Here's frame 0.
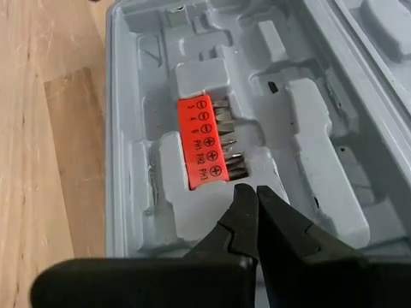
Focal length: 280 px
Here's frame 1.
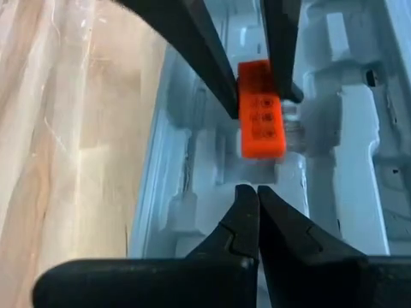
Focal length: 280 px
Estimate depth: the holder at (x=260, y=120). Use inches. 4.4
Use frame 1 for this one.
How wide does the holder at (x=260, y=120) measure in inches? 0.7
